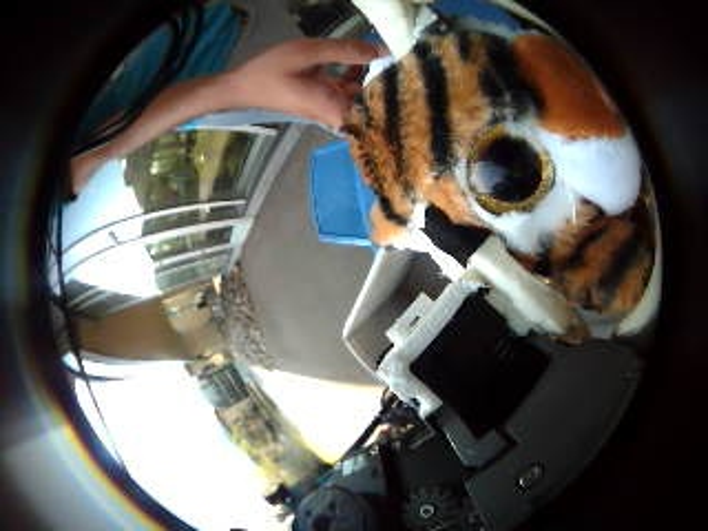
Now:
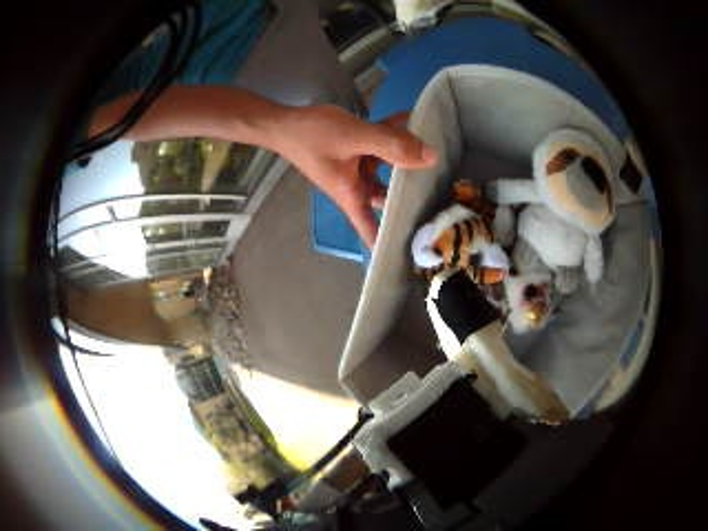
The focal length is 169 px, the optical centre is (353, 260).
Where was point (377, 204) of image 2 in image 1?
moved
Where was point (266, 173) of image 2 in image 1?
[261, 174]
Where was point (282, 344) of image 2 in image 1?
[299, 340]
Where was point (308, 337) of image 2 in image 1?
[324, 330]
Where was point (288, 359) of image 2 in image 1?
[307, 354]
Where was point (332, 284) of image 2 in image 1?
[342, 274]
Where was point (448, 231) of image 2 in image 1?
moved
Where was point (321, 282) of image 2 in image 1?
[331, 273]
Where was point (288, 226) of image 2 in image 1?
[291, 223]
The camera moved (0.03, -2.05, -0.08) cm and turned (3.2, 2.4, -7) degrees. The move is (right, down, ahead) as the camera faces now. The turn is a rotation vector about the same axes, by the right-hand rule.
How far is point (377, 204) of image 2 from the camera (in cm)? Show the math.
Same point in image 1: it moved, so can't triangulate
Depth ≈ 18.1 cm
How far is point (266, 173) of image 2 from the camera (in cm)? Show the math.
Same point in image 1: (261, 174)
Lens distortion: too large to triangulate
Depth ≈ 172.7 cm
